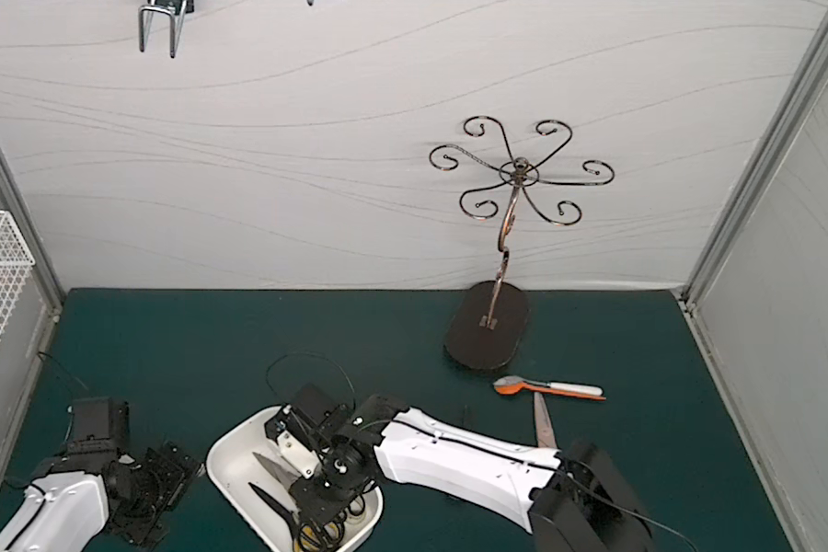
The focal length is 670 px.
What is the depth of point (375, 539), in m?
0.931
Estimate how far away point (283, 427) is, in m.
0.772
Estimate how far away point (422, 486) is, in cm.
66.7
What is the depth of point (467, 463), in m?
0.611
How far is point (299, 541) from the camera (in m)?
0.913
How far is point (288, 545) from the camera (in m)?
0.931
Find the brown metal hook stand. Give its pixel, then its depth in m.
(476, 338), 1.171 m
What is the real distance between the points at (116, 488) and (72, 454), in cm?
8.6
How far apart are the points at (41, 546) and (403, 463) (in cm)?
32.1
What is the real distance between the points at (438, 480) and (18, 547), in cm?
35.7
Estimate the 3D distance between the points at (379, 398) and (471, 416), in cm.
39.0
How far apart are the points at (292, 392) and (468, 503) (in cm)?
23.9
